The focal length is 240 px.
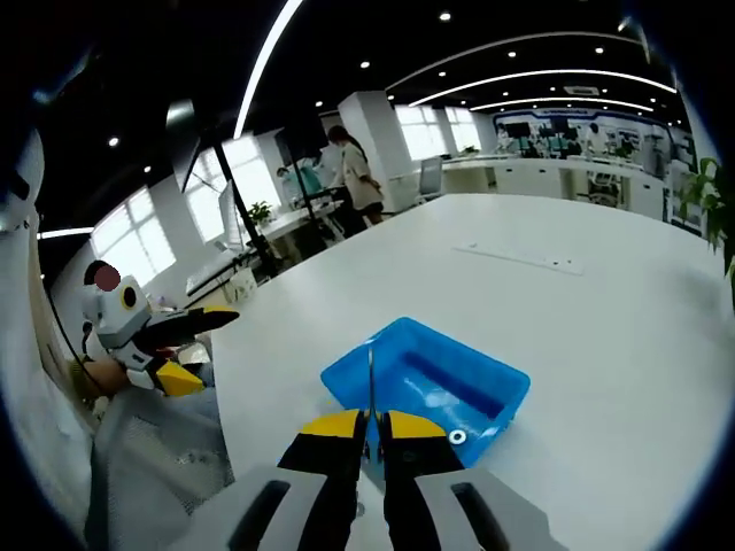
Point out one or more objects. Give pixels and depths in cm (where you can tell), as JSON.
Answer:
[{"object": "container", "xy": [425, 385], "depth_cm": 24.9}, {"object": "tweezers", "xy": [370, 380]}]

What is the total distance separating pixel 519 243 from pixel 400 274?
287 mm

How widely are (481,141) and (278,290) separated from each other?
7.090 m

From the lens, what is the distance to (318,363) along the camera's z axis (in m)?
0.336

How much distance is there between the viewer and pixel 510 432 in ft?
0.554

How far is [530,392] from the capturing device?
195 mm

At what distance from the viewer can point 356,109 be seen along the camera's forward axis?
3.046 m

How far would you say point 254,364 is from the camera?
375 mm

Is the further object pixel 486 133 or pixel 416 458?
pixel 486 133

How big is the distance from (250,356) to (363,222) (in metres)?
2.242

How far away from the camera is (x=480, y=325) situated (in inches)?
11.95

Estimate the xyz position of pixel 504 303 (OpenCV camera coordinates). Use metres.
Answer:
(0.201, 0.016, 0.324)

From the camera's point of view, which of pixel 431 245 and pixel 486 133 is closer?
pixel 431 245

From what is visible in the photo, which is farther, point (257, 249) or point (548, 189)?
point (548, 189)

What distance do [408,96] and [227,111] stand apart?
11.701 ft

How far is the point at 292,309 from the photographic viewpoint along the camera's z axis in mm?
510

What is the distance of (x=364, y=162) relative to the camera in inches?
80.52

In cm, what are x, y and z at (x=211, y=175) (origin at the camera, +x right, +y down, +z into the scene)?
(-267.5, -199.4, 308.9)
